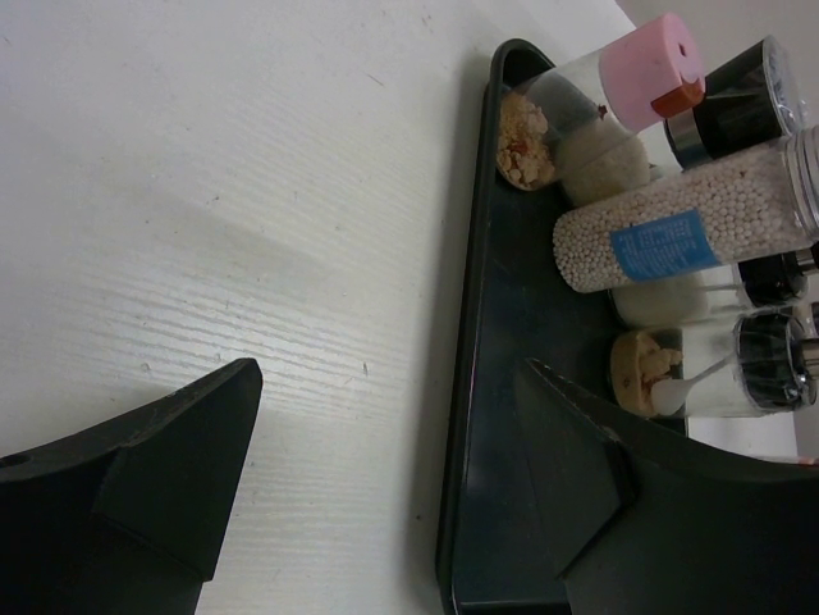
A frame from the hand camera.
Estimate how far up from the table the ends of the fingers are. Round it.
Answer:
About 0.06 metres.
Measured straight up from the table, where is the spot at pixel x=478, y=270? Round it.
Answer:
About 0.02 metres.
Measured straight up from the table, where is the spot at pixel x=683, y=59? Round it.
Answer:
About 0.11 metres.
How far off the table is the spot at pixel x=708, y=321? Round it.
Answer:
About 0.06 metres.
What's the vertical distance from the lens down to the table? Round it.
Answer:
About 0.18 metres.
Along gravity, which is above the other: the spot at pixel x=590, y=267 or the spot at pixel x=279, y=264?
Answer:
The spot at pixel x=590, y=267.
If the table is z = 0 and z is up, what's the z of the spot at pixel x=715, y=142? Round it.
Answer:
About 0.10 metres.
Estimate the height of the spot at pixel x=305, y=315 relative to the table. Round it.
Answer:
About 0.00 metres.
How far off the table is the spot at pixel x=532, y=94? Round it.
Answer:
About 0.03 metres.
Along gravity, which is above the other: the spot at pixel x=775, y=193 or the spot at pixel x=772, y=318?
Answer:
The spot at pixel x=775, y=193.
